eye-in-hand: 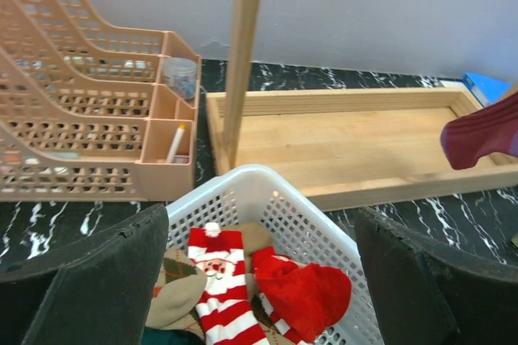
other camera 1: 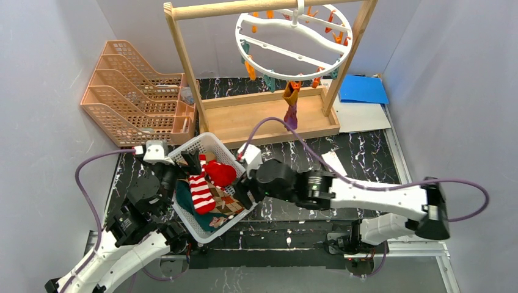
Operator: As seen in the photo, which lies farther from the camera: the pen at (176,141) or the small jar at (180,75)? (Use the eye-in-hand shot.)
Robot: The small jar lies farther out.
